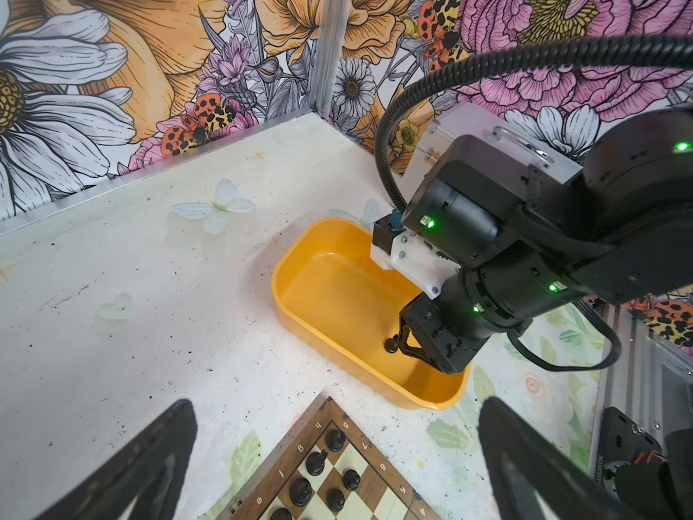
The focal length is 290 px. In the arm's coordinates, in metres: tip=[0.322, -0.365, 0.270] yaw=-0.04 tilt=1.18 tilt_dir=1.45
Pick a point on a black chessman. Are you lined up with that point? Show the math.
Black chessman: at (316, 459)
Where the gripper would land if lowered vertically: (283, 482)
Offset right in the picture ≈ 0.028 m
Offset up in the picture ≈ 0.016 m
Picture right, in the arm's axes = (cos(yaw), sin(yaw)) = (cos(-0.04), sin(-0.04)) = (0.999, -0.040)
Picture up, in the arm's axes = (-sin(yaw), cos(yaw)) = (0.040, 0.999)
Move = offset right × picture right + offset up × picture up = 0.028 × (0.999, -0.040) + 0.016 × (0.040, 0.999) = (0.029, 0.015) m
Target = tip + move = (0.322, -0.365) + (0.029, 0.015) = (0.351, -0.350) m
Distance to move = √(0.029² + 0.015²) = 0.033 m
Lined up (within 0.02 m)? 0.033 ≥ 0.02, so no
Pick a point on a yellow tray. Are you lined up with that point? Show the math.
Yellow tray: at (339, 298)
Where the gripper would land if lowered vertically: (283, 482)
Offset right in the picture ≈ 0.054 m
Offset up in the picture ≈ 0.195 m
Picture right, in the arm's axes = (cos(yaw), sin(yaw)) = (cos(-0.04), sin(-0.04)) = (0.999, -0.040)
Picture up, in the arm's axes = (-sin(yaw), cos(yaw)) = (0.040, 0.999)
Move = offset right × picture right + offset up × picture up = 0.054 × (0.999, -0.040) + 0.195 × (0.040, 0.999) = (0.062, 0.193) m
Target = tip + move = (0.322, -0.365) + (0.062, 0.193) = (0.384, -0.172) m
Distance to move = √(0.062² + 0.193²) = 0.203 m
Lined up (within 0.02 m)? 0.203 ≥ 0.02, so no
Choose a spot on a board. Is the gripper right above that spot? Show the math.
Board: at (385, 499)
Where the gripper would land if lowered vertically: (283, 482)
Offset right in the picture ≈ 0.099 m
Offset up in the picture ≈ -0.012 m
Picture right, in the arm's axes = (cos(yaw), sin(yaw)) = (cos(-0.04), sin(-0.04)) = (0.999, -0.040)
Picture up, in the arm's axes = (-sin(yaw), cos(yaw)) = (0.040, 0.999)
Move = offset right × picture right + offset up × picture up = 0.099 × (0.999, -0.040) + (-0.012) × (0.040, 0.999) = (0.098, -0.016) m
Target = tip + move = (0.322, -0.365) + (0.098, -0.016) = (0.420, -0.381) m
Distance to move = √(0.098² + (-0.016)²) = 0.099 m
Lined up (within 0.02 m)? 0.099 ≥ 0.02, so no
